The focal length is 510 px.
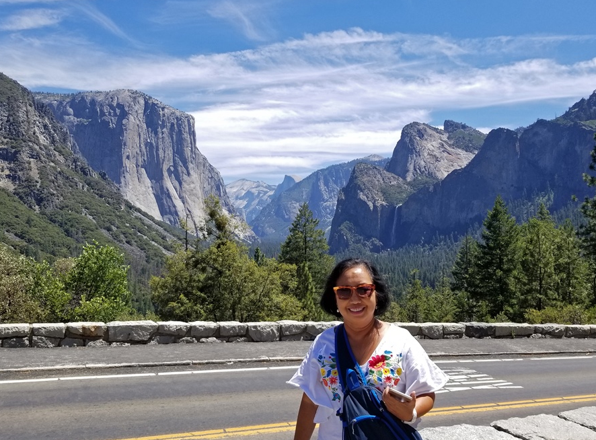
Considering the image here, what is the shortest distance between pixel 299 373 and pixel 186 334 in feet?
33.2

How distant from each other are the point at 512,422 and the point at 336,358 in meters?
2.37

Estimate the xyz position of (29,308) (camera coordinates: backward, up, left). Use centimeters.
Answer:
(-1986, -340, 1030)

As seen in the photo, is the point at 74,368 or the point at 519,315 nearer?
the point at 74,368

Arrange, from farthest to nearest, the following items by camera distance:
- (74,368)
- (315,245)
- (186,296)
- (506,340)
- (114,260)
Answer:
(315,245) → (114,260) → (186,296) → (506,340) → (74,368)

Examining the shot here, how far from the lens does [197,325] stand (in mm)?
12964

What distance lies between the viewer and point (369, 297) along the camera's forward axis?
3.24m

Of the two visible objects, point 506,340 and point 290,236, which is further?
point 290,236

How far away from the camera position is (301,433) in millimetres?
3208

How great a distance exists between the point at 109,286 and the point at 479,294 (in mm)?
28469

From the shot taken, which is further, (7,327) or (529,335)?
(529,335)

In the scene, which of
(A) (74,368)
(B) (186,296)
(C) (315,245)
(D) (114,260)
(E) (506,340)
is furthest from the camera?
(C) (315,245)

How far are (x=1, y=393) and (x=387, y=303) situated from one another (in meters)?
7.75

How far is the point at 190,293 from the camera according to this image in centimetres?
2907

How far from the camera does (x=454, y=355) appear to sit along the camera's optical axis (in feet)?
45.2

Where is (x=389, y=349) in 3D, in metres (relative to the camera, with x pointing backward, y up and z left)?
(-3.02, -0.76, -0.54)

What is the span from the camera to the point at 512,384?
11147mm

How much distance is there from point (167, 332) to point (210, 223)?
667 inches

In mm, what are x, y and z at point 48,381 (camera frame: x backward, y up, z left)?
(-9298, -2890, 4471)

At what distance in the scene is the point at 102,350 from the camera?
11445 mm

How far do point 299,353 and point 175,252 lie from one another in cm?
1988

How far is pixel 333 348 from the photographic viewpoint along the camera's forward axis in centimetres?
313

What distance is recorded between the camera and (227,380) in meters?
10.2
